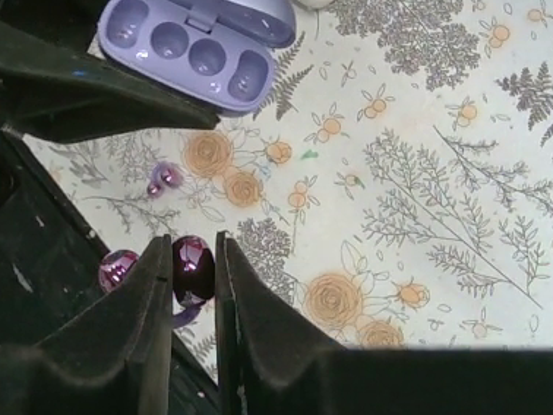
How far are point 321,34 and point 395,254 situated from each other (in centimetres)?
17.4

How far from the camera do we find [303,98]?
440mm

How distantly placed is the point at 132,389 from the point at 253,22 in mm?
150

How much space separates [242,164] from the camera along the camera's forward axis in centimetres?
44.6

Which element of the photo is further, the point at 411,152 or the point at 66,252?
the point at 66,252

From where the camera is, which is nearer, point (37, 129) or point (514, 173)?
point (37, 129)

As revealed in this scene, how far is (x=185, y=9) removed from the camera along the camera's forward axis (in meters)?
0.193

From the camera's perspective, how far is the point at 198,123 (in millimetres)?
206

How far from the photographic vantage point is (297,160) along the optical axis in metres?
0.438

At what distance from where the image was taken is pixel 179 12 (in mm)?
192

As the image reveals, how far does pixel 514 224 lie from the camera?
40.9 cm

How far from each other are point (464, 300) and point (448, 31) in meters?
0.190

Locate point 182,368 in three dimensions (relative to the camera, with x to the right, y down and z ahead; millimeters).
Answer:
(-74, 125, 447)

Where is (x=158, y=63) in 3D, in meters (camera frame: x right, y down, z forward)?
(-0.040, -0.049, 0.191)

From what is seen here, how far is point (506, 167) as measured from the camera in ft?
1.352

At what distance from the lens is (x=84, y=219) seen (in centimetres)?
47.0

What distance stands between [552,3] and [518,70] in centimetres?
5.2

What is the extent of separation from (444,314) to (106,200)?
27.1 centimetres

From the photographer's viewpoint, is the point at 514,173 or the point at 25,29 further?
the point at 514,173

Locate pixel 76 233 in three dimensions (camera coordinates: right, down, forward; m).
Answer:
(-0.169, 0.022, 0.472)

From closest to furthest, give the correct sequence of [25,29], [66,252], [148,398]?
[148,398] < [25,29] < [66,252]

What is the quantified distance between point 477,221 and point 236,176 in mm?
174

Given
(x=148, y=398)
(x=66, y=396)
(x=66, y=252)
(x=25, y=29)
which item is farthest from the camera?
(x=66, y=252)
